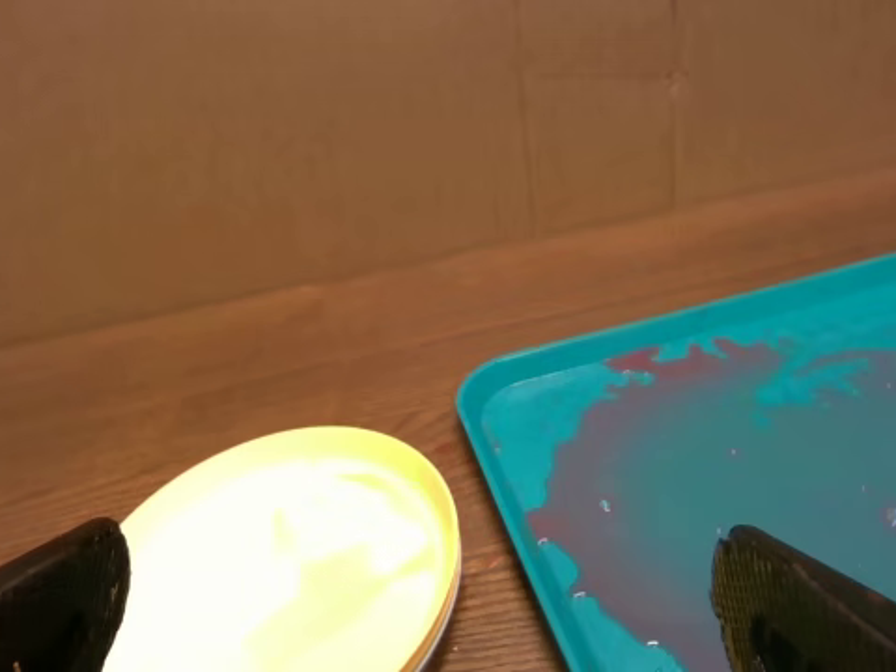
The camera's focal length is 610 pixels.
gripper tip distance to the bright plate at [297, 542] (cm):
24
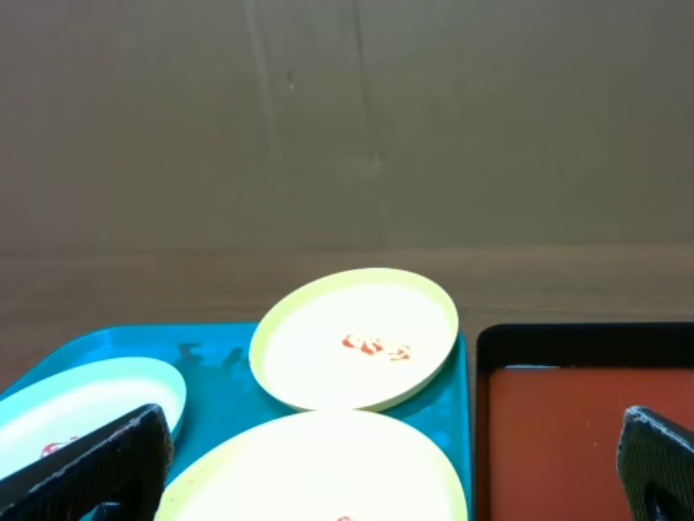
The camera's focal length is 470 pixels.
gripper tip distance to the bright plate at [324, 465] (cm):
24
